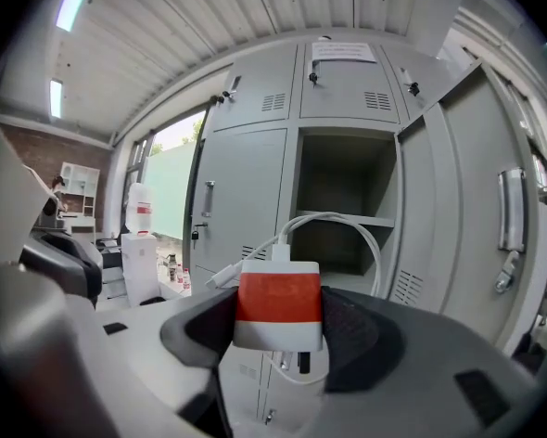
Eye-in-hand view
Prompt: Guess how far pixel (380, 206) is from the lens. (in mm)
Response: 385 mm

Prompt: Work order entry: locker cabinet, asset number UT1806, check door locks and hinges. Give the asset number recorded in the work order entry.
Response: UT1806

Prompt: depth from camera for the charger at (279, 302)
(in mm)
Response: 78 mm

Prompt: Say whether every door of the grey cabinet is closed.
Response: No, one is open

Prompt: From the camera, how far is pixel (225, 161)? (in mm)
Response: 384 mm

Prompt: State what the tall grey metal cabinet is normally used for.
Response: It is used for storing belongings or supplies behind lockable doors.

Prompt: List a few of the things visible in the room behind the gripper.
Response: Grey metal lockers, a water dispenser, ceiling lights, a glass door

